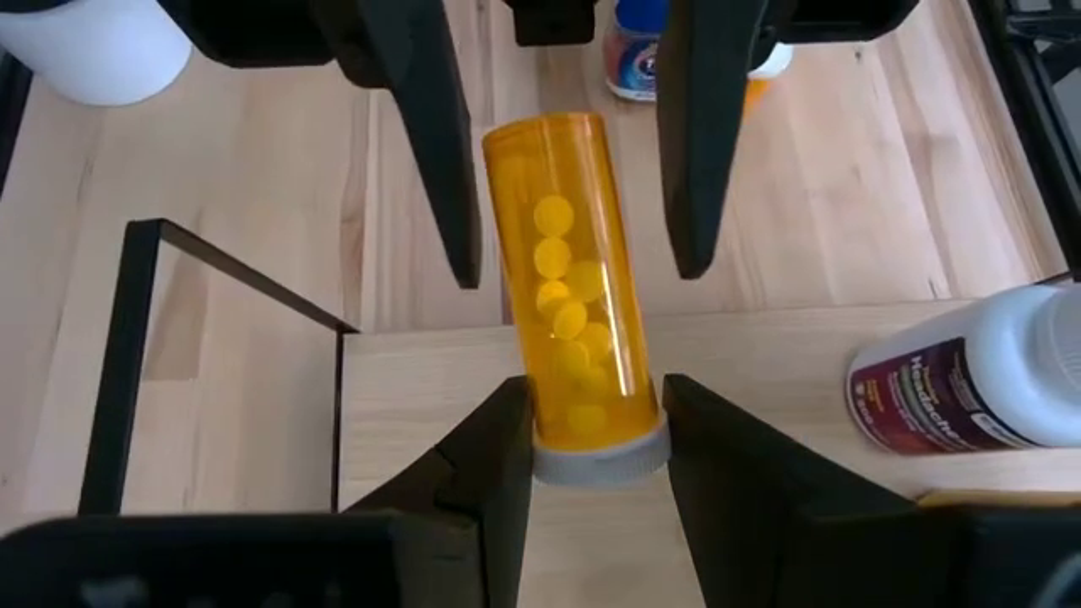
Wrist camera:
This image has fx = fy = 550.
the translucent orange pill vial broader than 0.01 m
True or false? true
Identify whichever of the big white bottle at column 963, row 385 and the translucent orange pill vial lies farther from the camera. the big white bottle
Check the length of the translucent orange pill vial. around 0.065 m
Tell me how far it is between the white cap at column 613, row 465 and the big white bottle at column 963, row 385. around 0.194 m
